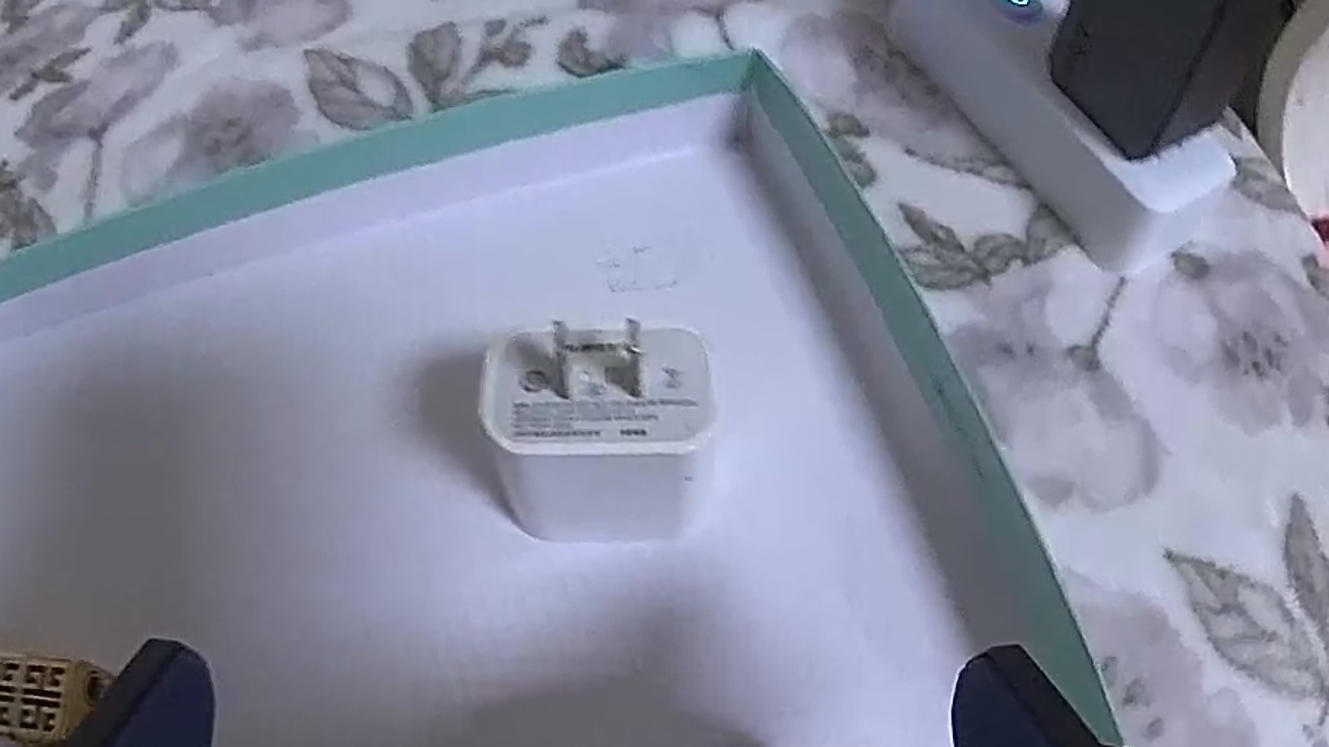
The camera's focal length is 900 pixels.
Prompt: Facing the lens head-on, would the tray at 199,414 be off to your left or right?
Response: right

Prompt: Which direction, right or left, would you tug the tray at 199,414 to get it farther from the middle of the image?
Response: left

